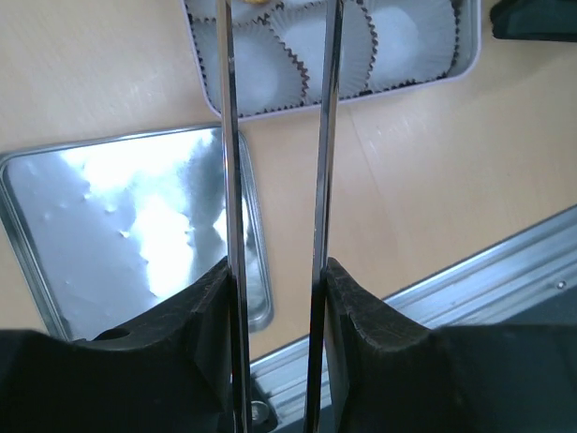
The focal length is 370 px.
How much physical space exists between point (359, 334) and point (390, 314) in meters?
0.018

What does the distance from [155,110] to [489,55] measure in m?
0.275

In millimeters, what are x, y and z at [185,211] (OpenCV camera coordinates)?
(-83, -4, 300)

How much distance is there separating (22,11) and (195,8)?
0.113m

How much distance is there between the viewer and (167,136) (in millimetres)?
280

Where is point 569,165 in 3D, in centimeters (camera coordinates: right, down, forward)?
(27.0, -4.9, 34.5)

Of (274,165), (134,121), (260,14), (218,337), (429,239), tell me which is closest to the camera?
(218,337)

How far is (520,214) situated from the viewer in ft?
1.162

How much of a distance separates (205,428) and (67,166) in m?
0.253

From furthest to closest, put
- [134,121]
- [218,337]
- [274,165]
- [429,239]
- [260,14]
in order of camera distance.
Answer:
[429,239] → [274,165] → [134,121] → [260,14] → [218,337]

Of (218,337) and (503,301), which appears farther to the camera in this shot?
(503,301)

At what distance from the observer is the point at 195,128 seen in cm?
28.0

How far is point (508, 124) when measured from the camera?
32.5 centimetres

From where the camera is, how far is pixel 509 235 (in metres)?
0.360

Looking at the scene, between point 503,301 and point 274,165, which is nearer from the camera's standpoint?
point 274,165

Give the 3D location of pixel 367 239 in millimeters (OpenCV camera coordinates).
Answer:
(74, 21, 342)

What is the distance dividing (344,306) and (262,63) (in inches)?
8.36

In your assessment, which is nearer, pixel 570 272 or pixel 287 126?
pixel 287 126

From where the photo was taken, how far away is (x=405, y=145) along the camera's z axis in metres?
0.319

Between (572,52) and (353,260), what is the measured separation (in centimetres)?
26.1

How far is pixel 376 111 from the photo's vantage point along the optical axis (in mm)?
302

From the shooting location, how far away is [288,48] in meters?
0.257

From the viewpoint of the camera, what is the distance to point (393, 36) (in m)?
0.274
